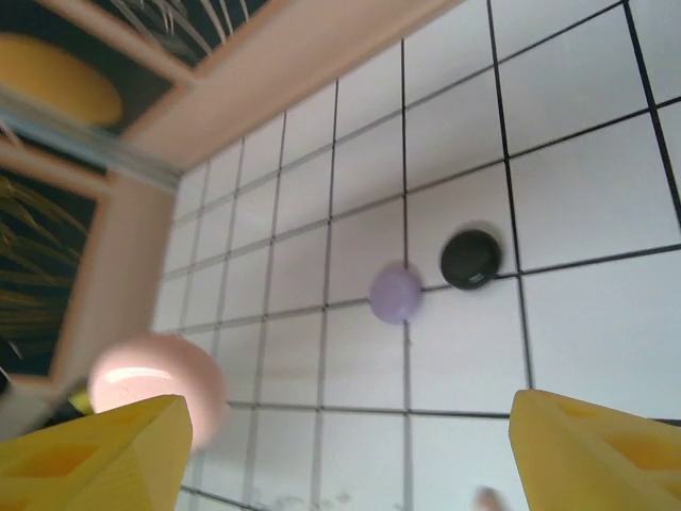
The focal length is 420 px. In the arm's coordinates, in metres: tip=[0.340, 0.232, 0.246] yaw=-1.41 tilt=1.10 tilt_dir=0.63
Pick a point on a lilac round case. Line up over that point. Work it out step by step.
Lilac round case: pixel (396, 293)
Spot straight below the gripper: (610, 442)
Offset right in the image ≈ -0.126 m
Offset up in the image ≈ 0.123 m
Image right, in the arm's axes = (cos(yaw), sin(yaw)) = (cos(-1.41), sin(-1.41)) = (0.160, -0.987)
Image up, in the arm's axes = (-sin(yaw), cos(yaw)) = (0.987, 0.160)
Move = offset right * image right + offset up * image up = -0.126 * (0.160, -0.987) + 0.123 * (0.987, 0.160) = (0.101, 0.144) m
Target = tip + move = (0.340, 0.232) + (0.101, 0.144) = (0.441, 0.376) m
Length of the move = sqrt(0.101^2 + 0.144^2) = 0.176 m
Lined up to begin with (within 0.02 m)? 0.176 >= 0.02, so no
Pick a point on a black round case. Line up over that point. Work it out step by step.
Black round case: pixel (470, 259)
Spot straight below the gripper: (610, 442)
Offset right in the image ≈ -0.056 m
Offset up in the image ≈ 0.132 m
Image right, in the arm's axes = (cos(yaw), sin(yaw)) = (cos(-1.41), sin(-1.41)) = (0.160, -0.987)
Image up, in the arm's axes = (-sin(yaw), cos(yaw)) = (0.987, 0.160)
Move = offset right * image right + offset up * image up = -0.056 * (0.160, -0.987) + 0.132 * (0.987, 0.160) = (0.121, 0.076) m
Target = tip + move = (0.340, 0.232) + (0.121, 0.076) = (0.461, 0.308) m
Length of the move = sqrt(0.121^2 + 0.076^2) = 0.143 m
Lined up to begin with (within 0.02 m)? 0.143 >= 0.02, so no
